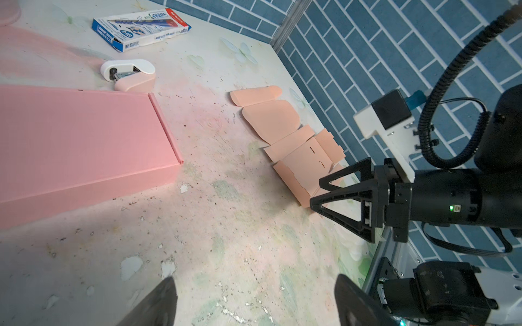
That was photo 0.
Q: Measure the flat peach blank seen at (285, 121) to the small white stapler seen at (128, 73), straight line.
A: roughly 34.8 centimeters
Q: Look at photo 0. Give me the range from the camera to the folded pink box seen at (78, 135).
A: roughly 17.3 centimeters
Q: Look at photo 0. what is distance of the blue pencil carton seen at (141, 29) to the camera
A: roughly 32.1 centimeters
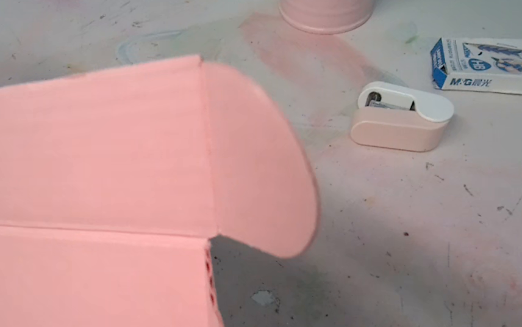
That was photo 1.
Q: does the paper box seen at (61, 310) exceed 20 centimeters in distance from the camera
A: no
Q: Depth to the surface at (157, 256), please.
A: roughly 10.7 centimeters
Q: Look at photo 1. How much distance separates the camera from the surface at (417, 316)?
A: roughly 25.7 centimeters
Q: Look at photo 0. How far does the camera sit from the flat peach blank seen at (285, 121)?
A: roughly 49.1 centimeters
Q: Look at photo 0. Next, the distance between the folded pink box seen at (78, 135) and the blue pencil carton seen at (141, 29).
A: roughly 25.5 centimeters
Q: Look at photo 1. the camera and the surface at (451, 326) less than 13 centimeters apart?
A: no
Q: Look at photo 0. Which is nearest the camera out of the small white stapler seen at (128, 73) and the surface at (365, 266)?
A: the small white stapler seen at (128, 73)
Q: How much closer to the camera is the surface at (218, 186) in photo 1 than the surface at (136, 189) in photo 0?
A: 11.7 centimeters
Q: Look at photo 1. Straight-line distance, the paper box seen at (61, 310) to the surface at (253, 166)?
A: roughly 8.3 centimeters
